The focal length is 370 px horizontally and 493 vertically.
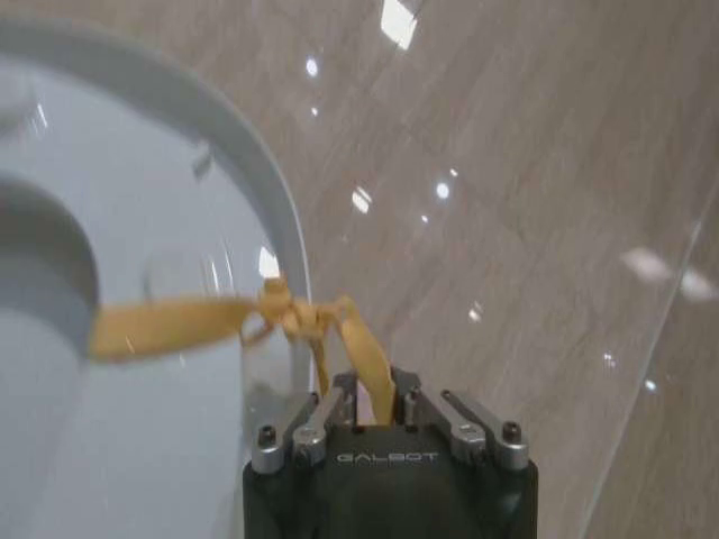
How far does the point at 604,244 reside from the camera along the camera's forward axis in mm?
793

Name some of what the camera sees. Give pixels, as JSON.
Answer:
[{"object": "yellow ribbon", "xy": [285, 321]}]
